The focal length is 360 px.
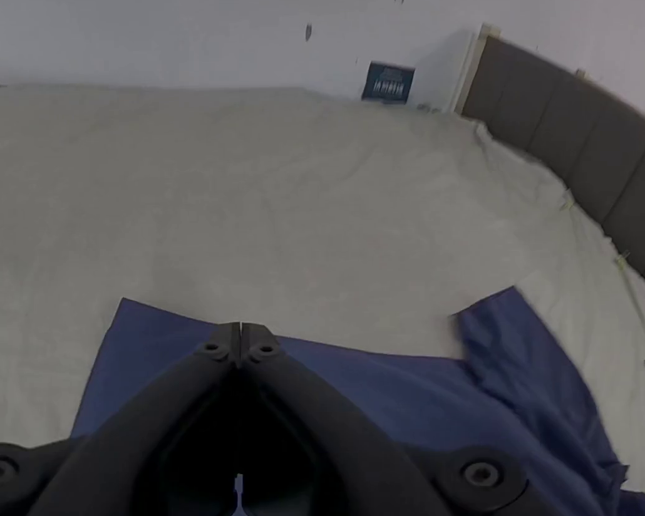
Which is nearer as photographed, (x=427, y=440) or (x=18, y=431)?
(x=18, y=431)

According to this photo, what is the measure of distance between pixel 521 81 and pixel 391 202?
0.67m

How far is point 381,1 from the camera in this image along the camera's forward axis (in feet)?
2.80

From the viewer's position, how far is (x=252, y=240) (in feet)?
1.50

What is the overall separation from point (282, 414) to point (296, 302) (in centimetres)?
33.1

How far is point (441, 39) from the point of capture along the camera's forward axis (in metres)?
1.00

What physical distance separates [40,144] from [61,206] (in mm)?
200

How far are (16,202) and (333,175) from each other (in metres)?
0.52

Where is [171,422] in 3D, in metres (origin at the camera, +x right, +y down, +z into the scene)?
(-0.029, 0.036, 0.067)

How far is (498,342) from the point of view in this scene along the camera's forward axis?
16.63 inches

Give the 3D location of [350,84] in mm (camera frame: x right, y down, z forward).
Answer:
(107, -532, 1019)

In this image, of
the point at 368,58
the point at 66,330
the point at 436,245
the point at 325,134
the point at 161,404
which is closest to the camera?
the point at 161,404

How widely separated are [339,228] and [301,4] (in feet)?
2.26

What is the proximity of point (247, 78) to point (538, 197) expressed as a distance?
2.730 ft

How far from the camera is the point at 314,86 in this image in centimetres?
98.3

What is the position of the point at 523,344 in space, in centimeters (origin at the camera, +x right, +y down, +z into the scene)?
(27.3, 12.8, 43.9)

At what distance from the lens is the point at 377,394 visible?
35.0cm

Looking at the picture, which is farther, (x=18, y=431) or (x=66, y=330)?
(x=66, y=330)

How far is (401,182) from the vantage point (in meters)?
0.67

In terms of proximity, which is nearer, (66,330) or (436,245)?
(66,330)

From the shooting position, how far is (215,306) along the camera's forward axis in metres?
0.37

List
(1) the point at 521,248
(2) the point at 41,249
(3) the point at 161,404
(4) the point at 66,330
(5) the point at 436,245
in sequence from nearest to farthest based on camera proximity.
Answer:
(3) the point at 161,404 < (4) the point at 66,330 < (2) the point at 41,249 < (5) the point at 436,245 < (1) the point at 521,248

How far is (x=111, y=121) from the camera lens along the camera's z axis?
57.2cm
